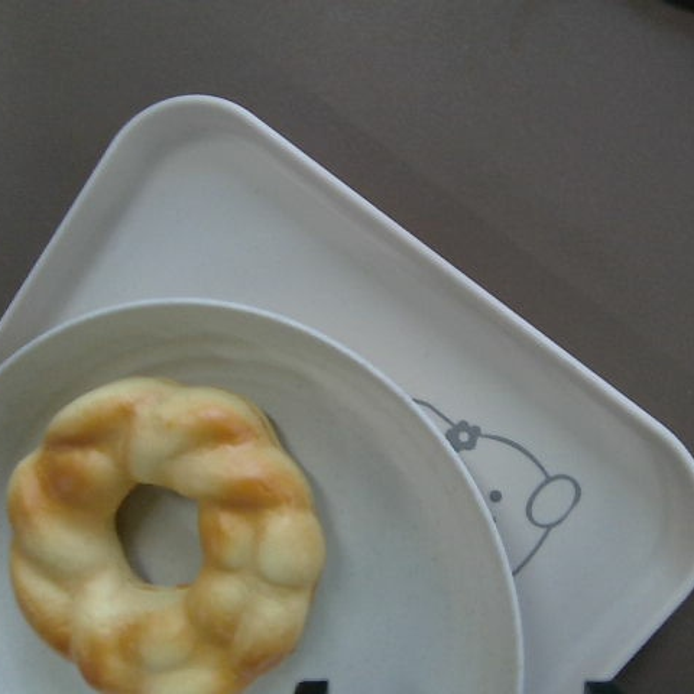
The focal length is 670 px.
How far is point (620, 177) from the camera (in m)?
0.216
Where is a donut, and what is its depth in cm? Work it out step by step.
Position in the image: (204, 636)
Endpoints: (12, 535), (323, 535)
Size in pixels = 323 - 12 = 311 px
Physical size ≈ 10.3 cm
Depth = focal length · physical size / size in pixels = 670 · 10.3 / 311 = 22.2 cm
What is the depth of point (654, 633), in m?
0.221
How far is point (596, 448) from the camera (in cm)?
22.0
